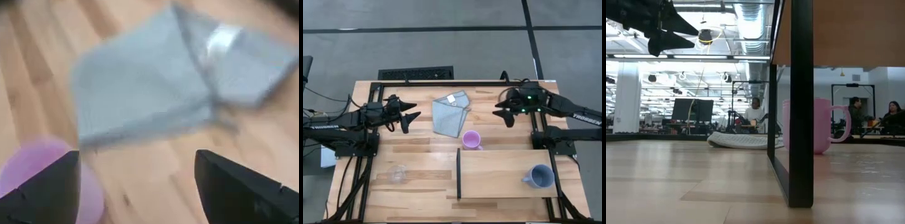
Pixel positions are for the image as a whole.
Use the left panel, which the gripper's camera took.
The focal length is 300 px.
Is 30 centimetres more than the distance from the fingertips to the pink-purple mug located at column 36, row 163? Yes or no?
yes

